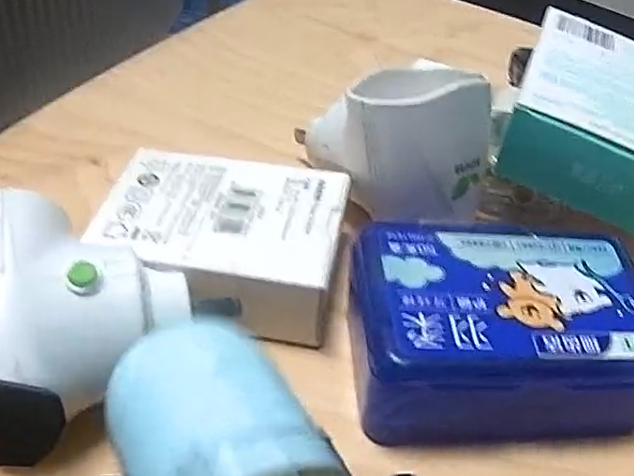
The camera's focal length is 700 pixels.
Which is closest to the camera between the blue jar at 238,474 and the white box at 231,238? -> The blue jar
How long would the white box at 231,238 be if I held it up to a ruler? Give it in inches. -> 2.9 inches
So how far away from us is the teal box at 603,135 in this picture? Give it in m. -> 0.196 meters
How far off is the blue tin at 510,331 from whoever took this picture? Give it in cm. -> 17.3 centimeters
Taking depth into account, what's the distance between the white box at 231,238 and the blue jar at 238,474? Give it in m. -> 0.096 meters
